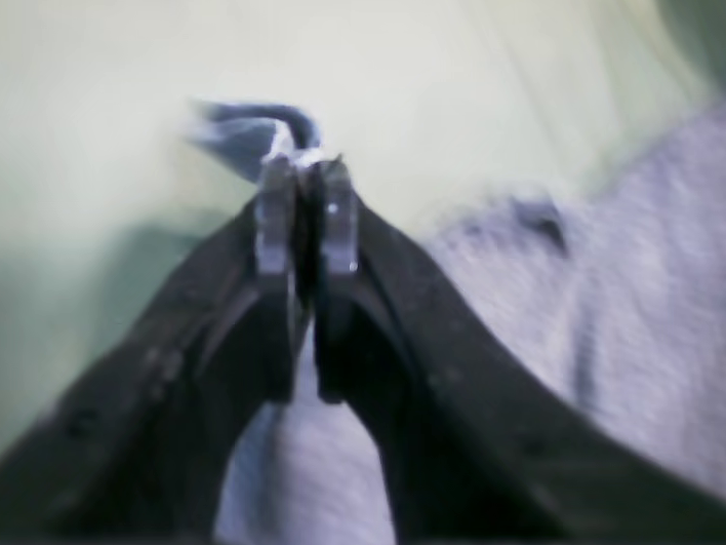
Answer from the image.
How far does the surface at (696, 430) sit from the surface at (51, 155)? No need to be exact. about 32 cm
Is it the surface at (51, 155) or the surface at (696, 430) that's farther from the camera? the surface at (696, 430)
the camera and the surface at (470, 278) more than 33 cm apart? Return a boolean. false
Is it the surface at (36, 22) or the surface at (309, 64) that's closer to the camera? the surface at (36, 22)
How far away from the viewer does the surface at (43, 319) sit? No need to be exact. about 17 cm
Compute the depth of the surface at (65, 176) in camera coordinates. No need to be exact. about 18 cm
